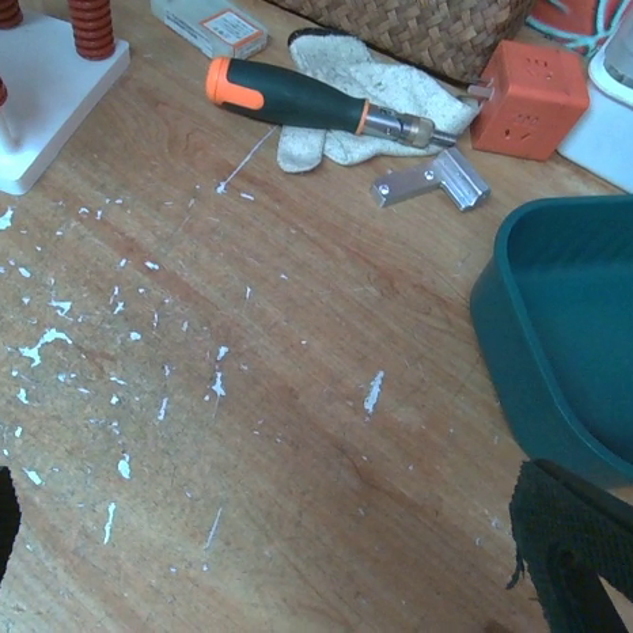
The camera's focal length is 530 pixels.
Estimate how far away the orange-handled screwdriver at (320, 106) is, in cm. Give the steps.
Actual size ~ 18.7 cm
Edges: (206, 78), (455, 140)
Size in the image = sqrt((455 - 206)**2 + (140 - 78)**2) = 257 px
Depth = focal length * actual size / size in the image = 530 * 18.7 / 257 = 38.6 cm
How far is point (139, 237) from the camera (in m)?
0.341
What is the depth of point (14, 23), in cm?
40.4
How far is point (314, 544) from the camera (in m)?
0.262
